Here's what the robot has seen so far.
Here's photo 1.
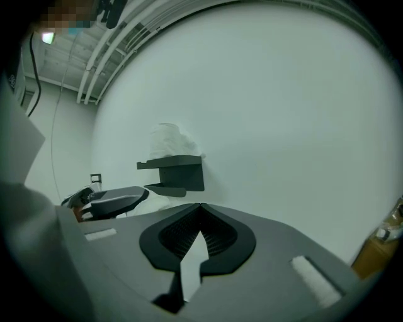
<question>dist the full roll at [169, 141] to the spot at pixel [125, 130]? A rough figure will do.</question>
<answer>Somewhere around 44 cm.</answer>
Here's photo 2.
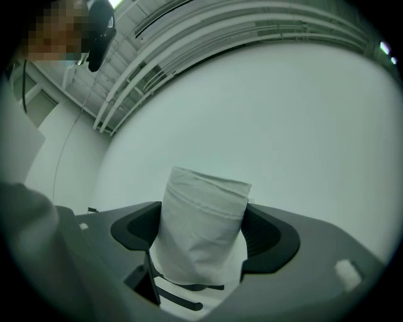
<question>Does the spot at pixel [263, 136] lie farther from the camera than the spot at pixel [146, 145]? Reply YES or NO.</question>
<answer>NO</answer>
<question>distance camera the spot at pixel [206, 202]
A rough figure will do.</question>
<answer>The camera is 6 cm from the spot at pixel [206, 202].</answer>
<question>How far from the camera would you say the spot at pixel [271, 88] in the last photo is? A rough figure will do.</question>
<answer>The spot at pixel [271, 88] in the last photo sits about 24 cm away.</answer>
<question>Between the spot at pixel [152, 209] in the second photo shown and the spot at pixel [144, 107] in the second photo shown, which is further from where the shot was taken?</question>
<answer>I'd go with the spot at pixel [144, 107] in the second photo shown.</answer>
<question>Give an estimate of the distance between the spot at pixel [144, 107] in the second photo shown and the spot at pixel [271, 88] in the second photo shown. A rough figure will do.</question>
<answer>Around 123 cm, point to point.</answer>
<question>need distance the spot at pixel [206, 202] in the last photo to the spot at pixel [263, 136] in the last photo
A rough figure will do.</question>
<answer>Somewhere around 21 cm.</answer>
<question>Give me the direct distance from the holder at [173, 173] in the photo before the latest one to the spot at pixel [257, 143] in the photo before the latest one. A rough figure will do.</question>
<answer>roughly 25 cm</answer>
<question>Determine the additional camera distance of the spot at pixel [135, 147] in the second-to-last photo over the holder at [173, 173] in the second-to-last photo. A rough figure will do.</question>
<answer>10 cm.</answer>
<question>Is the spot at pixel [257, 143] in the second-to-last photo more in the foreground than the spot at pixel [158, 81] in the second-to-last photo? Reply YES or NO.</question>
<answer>YES</answer>
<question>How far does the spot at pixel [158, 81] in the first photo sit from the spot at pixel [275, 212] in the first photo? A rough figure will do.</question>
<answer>I get 66 cm.</answer>
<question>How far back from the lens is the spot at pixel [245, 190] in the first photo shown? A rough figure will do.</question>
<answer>About 21 cm.</answer>
